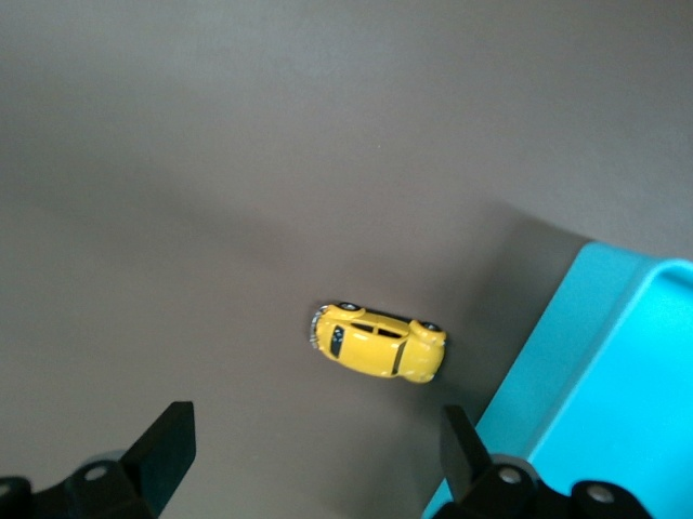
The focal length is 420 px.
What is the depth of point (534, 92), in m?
0.298
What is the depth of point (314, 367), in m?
0.372
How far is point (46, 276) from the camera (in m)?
0.377
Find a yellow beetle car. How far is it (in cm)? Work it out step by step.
Pixel: (380, 346)
Edge pixels: (369, 374), (384, 314)
Size in pixels = √((384 − 369)² + (374 − 314)²) = 62 px
True size ≈ 4.9 cm
Distance = focal length × true size / size in pixels = 420 × 4.9 / 62 = 33.2 cm
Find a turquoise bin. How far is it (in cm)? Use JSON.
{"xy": [606, 380], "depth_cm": 34.5}
